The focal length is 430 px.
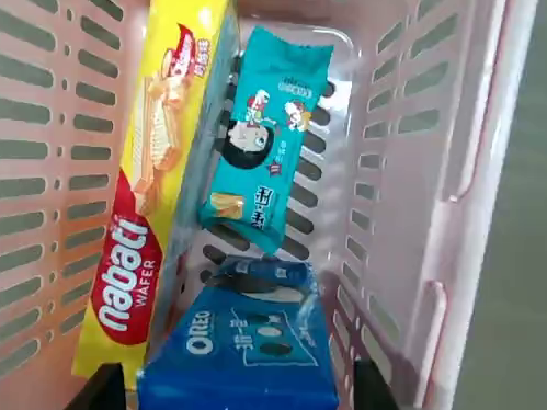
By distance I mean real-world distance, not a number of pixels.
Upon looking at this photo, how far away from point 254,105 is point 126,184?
0.091 meters

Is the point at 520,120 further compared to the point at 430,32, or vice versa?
the point at 520,120

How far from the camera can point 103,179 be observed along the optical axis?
26.4 cm

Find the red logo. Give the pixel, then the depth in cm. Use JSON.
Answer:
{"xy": [128, 272], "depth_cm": 19.5}

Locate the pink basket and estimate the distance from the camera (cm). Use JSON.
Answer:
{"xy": [463, 151], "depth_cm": 13.7}

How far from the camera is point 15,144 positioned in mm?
182

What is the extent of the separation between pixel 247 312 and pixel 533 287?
0.219 metres

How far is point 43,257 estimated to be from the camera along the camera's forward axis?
0.212 metres

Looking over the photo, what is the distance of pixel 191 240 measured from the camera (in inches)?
10.70

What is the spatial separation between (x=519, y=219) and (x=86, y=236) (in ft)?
0.914

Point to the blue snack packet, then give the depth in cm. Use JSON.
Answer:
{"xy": [243, 377], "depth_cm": 12.5}

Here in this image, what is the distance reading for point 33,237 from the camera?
202 mm

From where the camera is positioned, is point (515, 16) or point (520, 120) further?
point (520, 120)

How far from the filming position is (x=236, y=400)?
119mm

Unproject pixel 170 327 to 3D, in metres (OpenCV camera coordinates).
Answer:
(-0.062, 0.073, 0.250)

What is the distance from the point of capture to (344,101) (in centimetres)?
27.9

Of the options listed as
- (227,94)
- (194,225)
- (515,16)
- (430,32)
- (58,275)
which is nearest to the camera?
(515,16)

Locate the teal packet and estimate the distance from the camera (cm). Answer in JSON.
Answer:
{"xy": [266, 139], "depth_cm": 24.7}

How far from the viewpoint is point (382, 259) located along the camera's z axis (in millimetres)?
197

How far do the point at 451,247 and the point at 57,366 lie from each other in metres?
0.204

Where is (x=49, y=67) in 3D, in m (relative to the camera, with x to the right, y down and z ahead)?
(-0.105, -0.064, 0.197)
